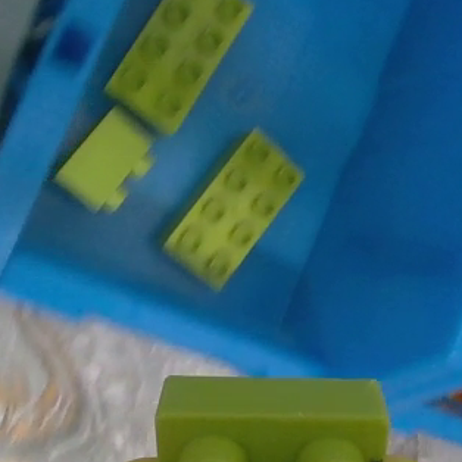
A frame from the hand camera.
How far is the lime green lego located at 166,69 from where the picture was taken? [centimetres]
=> That's 22.5 cm.
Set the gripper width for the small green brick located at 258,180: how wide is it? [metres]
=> Close to 0.031 m.
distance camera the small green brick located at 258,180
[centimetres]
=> About 24.6 cm.
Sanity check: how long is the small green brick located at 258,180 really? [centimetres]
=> Estimated 6.4 cm.
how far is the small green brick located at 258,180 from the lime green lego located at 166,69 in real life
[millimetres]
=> The distance is about 57 mm.
